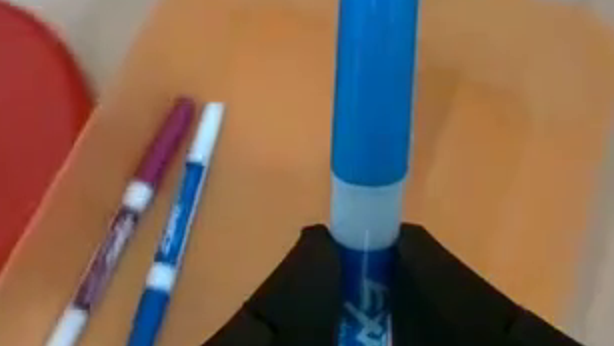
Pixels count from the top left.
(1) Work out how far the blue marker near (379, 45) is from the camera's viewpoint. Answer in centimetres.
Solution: around 8.7 cm
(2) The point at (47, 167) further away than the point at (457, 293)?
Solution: yes
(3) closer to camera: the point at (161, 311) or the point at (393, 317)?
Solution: the point at (393, 317)
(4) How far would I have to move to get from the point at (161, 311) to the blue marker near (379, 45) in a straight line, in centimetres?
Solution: around 21.6 cm
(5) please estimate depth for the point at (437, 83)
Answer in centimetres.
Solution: around 32.8 cm
